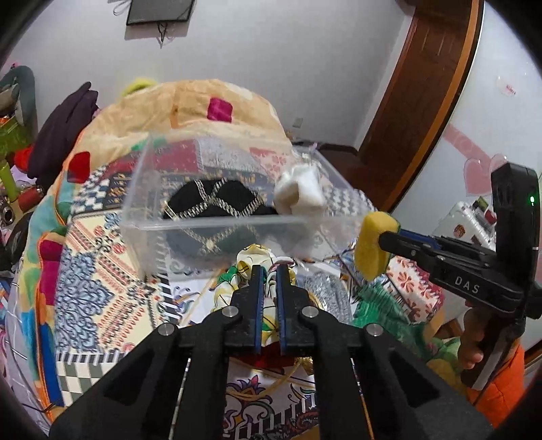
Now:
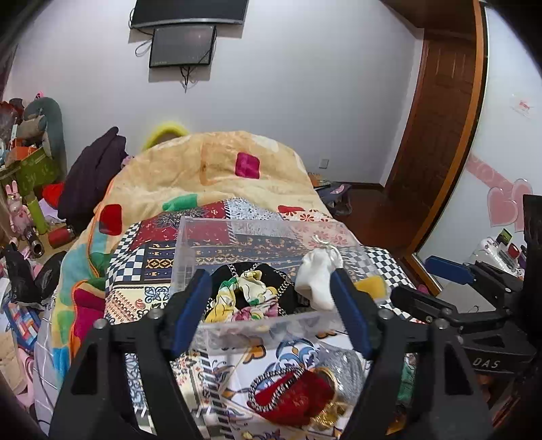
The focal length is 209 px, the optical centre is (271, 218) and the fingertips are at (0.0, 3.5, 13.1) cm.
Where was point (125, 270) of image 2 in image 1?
[88, 201]
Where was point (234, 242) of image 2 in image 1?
[203, 172]
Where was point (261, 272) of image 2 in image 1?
[230, 185]
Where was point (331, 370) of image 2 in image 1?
[314, 293]
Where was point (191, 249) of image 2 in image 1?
[157, 175]
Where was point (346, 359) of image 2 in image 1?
[330, 282]
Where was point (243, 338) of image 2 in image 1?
[209, 259]
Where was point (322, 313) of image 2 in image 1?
[307, 217]
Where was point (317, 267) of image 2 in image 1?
[302, 173]
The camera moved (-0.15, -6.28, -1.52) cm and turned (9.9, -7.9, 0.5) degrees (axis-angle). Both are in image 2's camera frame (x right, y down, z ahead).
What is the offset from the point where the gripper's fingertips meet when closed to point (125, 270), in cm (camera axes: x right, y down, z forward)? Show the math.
In image 1: (88, 201)
Lens distortion: too large to triangulate
Depth by eye ≈ 25.0 cm
Right of the camera ≈ -21.9 cm
Down from the camera ≈ 7.9 cm
Offset = (right, down, depth) - fingertips = (-21.9, 7.9, 25.0) - (0.0, 3.5, 13.1) = (-21.9, 4.4, 11.9) cm
Is that point where the fingertips would close? no
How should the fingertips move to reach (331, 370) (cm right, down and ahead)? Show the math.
In image 1: (314, 293)
Lens distortion: too large to triangulate
Depth by eye ≈ 16.6 cm
Right of the camera ≈ 6.1 cm
Down from the camera ≈ 15.6 cm
Offset = (right, down, depth) - fingertips = (6.1, 15.6, 16.6) - (0.0, 3.5, 13.1) = (6.1, 12.1, 3.5) cm
Is that point where the fingertips would close? no
